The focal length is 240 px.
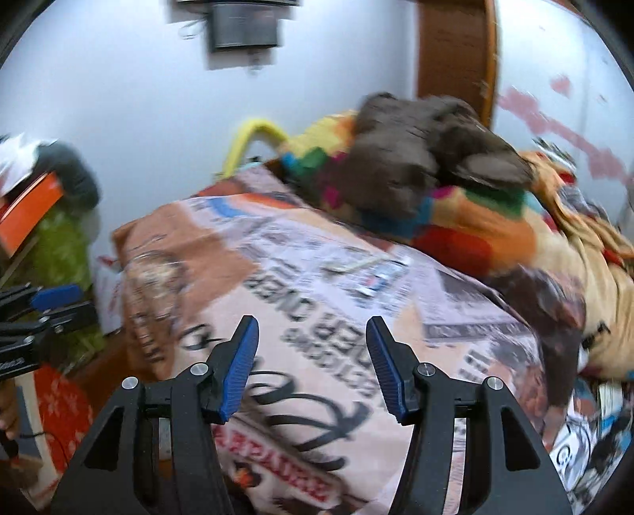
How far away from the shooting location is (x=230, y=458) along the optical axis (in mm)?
243

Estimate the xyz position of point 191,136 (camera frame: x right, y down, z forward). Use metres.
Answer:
(-0.585, -0.627, 0.993)

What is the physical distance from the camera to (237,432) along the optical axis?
0.830 feet

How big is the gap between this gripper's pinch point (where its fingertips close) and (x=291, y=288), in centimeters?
23.4

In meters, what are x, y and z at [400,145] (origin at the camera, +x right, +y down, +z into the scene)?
(0.160, -0.206, 0.374)

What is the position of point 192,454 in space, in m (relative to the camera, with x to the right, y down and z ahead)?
(-0.028, 0.046, 0.040)

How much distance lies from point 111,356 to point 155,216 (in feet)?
2.42

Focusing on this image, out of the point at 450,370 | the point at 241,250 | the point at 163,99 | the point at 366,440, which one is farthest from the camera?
the point at 163,99

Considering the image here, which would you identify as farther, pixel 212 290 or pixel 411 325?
pixel 212 290

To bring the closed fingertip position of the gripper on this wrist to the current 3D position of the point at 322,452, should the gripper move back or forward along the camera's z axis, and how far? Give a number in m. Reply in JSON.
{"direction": "forward", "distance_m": 0.066}

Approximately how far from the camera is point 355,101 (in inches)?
65.09

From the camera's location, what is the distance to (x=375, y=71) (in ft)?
5.28

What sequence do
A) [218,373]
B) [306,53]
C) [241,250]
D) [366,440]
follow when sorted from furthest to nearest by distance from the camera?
[306,53], [241,250], [366,440], [218,373]

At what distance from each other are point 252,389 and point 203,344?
10.3cm

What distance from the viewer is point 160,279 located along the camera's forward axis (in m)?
0.37

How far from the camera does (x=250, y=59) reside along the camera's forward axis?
37.06 inches

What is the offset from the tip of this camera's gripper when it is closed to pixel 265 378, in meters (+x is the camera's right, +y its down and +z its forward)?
(-0.052, 0.099, 0.132)

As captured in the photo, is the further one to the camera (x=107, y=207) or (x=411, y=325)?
(x=107, y=207)

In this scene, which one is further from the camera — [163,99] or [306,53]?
[306,53]

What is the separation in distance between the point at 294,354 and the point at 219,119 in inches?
48.42

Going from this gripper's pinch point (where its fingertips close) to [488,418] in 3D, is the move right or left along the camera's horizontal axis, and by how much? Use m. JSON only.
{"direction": "right", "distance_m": 0.049}

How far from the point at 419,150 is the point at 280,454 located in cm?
51.1

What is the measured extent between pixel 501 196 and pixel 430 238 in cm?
19.3

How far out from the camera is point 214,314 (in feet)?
1.08

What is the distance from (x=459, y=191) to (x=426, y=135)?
13.2 centimetres

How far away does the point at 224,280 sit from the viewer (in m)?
0.38

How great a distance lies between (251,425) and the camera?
0.829ft
